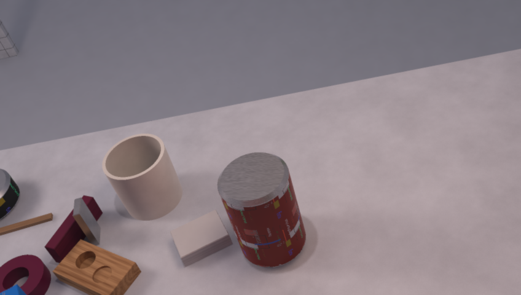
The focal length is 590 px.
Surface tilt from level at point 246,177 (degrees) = 0
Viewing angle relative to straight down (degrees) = 48
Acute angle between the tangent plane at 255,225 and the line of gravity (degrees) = 0
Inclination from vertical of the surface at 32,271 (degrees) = 90
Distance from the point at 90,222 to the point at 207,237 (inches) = 6
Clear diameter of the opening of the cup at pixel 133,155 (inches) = 3
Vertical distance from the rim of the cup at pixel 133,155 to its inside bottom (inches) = 3
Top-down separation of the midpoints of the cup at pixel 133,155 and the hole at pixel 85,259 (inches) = 5
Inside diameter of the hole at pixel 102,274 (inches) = 1
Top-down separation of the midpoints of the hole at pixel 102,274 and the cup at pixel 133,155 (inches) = 5
